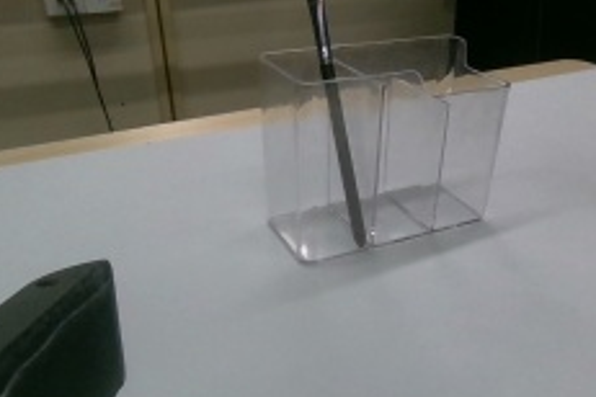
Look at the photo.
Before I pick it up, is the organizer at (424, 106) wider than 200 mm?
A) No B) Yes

A) No

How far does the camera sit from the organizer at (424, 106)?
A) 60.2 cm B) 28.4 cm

B) 28.4 cm

